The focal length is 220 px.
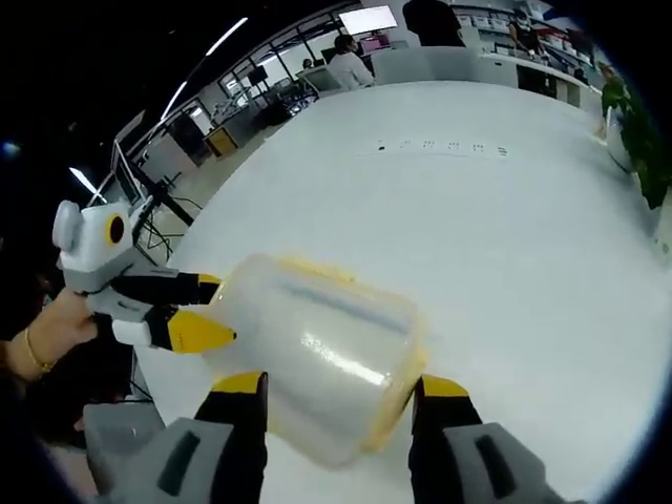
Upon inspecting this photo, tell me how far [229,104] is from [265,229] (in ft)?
16.499

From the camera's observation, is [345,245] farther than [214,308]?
Yes

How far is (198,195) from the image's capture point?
3.092 m

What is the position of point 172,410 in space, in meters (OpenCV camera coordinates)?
(-0.261, 0.223, 0.222)

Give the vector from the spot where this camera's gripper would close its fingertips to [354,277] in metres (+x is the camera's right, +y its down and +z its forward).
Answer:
(0.006, -0.046, 0.100)

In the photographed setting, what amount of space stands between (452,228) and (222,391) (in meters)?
0.241

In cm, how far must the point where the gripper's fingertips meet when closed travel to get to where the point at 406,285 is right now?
10.0

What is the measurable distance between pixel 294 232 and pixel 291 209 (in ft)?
0.193

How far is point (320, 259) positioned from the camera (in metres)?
0.259

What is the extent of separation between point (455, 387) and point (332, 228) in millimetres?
233

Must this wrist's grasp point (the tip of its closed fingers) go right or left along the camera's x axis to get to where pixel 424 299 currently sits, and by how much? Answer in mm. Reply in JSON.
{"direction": "right", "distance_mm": 67}

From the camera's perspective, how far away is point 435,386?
8.8 cm

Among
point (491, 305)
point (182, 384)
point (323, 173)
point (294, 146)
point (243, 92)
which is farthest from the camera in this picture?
point (243, 92)

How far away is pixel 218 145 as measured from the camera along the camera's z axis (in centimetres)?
379.2

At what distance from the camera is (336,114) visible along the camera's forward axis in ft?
1.836

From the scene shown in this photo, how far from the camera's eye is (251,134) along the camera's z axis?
12.598 feet

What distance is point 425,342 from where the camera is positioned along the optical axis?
6.57 inches

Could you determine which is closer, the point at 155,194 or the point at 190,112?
the point at 155,194

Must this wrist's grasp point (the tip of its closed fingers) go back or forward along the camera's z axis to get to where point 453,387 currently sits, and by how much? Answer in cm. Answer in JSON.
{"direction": "back", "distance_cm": 4.4}

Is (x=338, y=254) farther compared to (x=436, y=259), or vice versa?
(x=338, y=254)

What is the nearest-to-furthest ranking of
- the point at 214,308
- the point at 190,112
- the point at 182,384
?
the point at 214,308
the point at 182,384
the point at 190,112

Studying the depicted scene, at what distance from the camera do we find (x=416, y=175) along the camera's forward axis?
0.905ft

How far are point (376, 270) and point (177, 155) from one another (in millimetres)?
6477

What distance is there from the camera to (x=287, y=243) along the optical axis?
11.79 inches

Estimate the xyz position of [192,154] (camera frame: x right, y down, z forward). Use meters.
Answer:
(-3.872, -3.047, 4.395)

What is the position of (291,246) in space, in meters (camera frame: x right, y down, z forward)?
(-0.063, -0.030, 0.293)

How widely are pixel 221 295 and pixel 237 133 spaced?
480.3 centimetres
